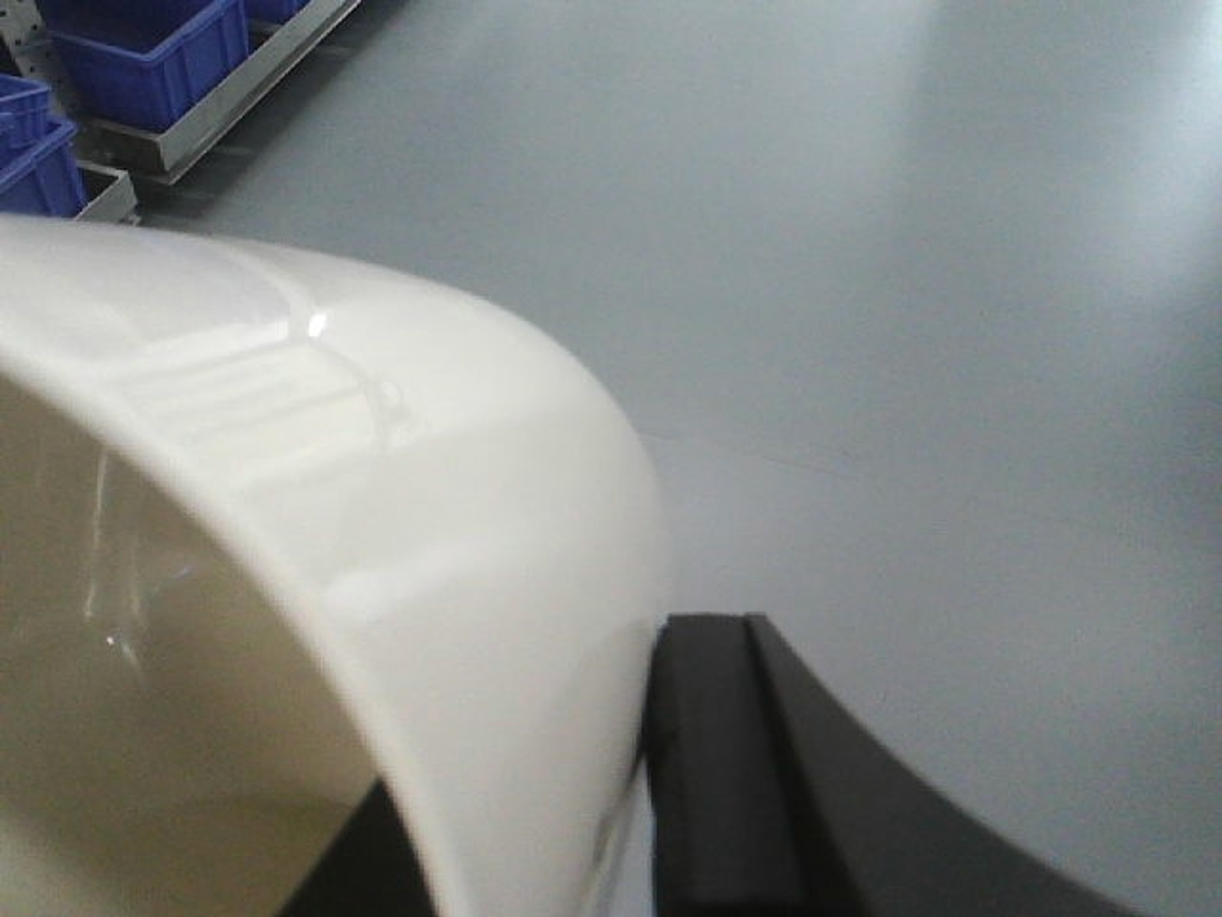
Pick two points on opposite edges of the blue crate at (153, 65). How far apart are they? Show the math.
True size ≈ 32.0 cm
Opposite edges: (65, 65), (235, 65)
Apparent size = 235 - 65 = 170 px
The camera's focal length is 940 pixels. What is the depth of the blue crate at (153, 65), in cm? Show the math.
Depth = focal length × true size / apparent size = 940 × 32.0 / 170 = 176.9 cm
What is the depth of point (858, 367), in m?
1.568
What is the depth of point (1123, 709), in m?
1.138
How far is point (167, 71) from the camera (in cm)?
179.4
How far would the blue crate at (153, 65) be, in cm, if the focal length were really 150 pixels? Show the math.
Depth = focal length × true size / apparent size = 150 × 32.0 / 170 = 28.2 cm
